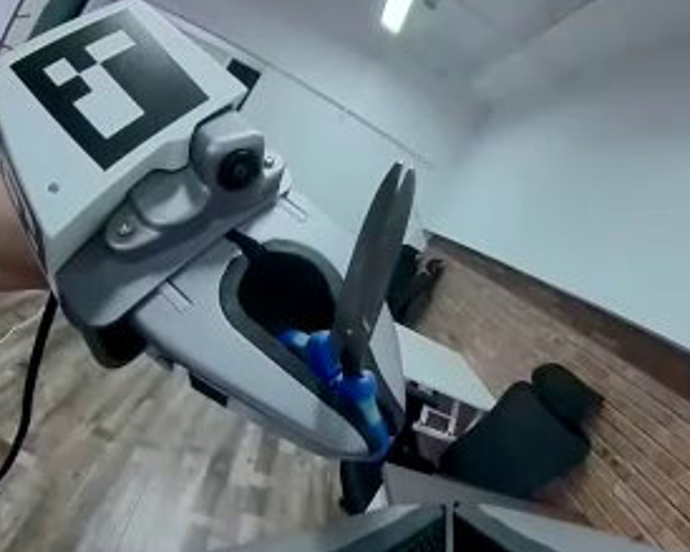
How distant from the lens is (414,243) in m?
4.294

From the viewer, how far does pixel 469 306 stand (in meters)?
2.562

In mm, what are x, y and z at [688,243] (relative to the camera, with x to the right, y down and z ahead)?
(1134, -141, 947)

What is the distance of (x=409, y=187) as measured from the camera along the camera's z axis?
106 mm

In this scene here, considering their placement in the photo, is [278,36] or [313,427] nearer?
[313,427]

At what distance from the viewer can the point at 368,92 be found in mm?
4020

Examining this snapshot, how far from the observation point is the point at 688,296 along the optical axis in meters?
0.869

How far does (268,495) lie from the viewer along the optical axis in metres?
1.525

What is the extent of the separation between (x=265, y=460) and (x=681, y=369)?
178.8cm

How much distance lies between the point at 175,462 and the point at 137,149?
66.91 inches

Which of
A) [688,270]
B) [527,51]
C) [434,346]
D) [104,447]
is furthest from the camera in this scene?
[527,51]

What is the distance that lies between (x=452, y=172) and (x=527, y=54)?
5.395ft

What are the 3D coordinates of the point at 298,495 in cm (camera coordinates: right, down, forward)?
(-24.9, 97.3, 159.3)

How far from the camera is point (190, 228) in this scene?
141 millimetres

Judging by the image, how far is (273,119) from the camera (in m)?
4.105

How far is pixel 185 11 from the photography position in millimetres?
3869

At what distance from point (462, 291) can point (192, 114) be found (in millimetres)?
2818

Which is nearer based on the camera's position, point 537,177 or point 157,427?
point 157,427

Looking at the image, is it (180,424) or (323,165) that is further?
(323,165)

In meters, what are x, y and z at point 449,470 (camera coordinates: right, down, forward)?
(0.391, 0.781, 1.367)

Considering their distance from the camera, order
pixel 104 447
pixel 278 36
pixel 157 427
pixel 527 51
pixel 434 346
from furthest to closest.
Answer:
1. pixel 278 36
2. pixel 527 51
3. pixel 434 346
4. pixel 157 427
5. pixel 104 447

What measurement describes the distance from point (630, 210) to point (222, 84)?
1695 millimetres

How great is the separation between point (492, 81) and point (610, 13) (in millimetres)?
1825
